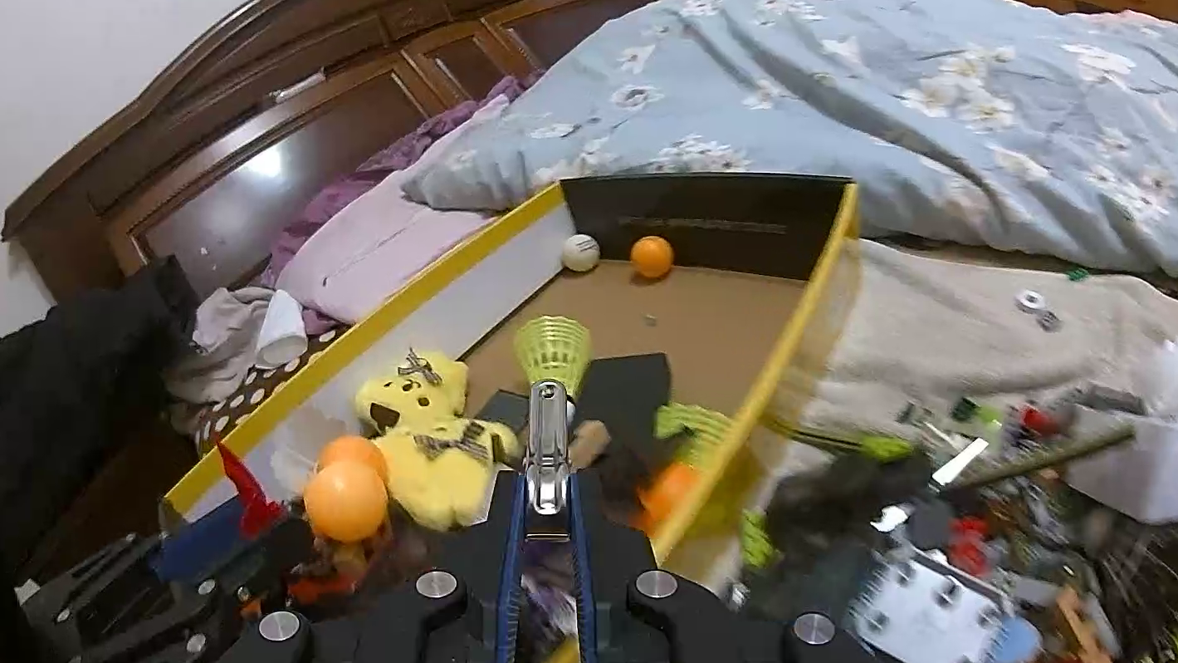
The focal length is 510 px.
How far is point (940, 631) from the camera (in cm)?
13.6
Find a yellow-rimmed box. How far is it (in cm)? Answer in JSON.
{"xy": [789, 335], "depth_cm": 22.4}
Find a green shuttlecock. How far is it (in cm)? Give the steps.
Pixel: (551, 350)
Edges: (514, 339), (589, 363)
Apparent size = √((589 − 514)² + (363 − 339)²) = 79 px
True size ≈ 5.9 cm
Depth = focal length × true size ÷ apparent size = 510 × 5.9 ÷ 79 = 38.1 cm
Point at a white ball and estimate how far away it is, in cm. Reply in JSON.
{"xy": [580, 252], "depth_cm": 52.9}
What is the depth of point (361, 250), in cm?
73.5
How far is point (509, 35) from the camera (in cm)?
115.0
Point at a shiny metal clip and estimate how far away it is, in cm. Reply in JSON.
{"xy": [546, 451], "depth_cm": 12.8}
